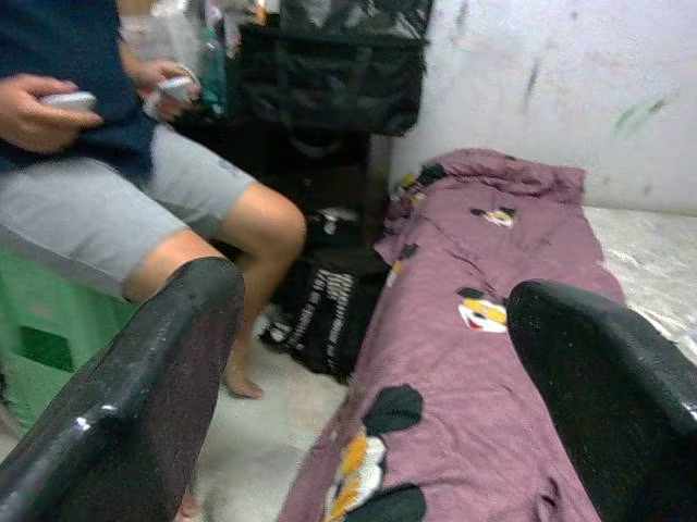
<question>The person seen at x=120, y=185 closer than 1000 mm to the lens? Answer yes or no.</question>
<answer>yes</answer>
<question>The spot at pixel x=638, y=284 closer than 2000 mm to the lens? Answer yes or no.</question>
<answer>yes</answer>
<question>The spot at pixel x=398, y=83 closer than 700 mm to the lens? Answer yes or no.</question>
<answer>no</answer>
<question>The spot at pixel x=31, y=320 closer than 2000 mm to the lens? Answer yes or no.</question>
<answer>yes</answer>
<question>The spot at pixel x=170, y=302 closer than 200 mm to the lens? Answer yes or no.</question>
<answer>yes</answer>
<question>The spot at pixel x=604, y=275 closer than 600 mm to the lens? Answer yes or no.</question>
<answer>no</answer>
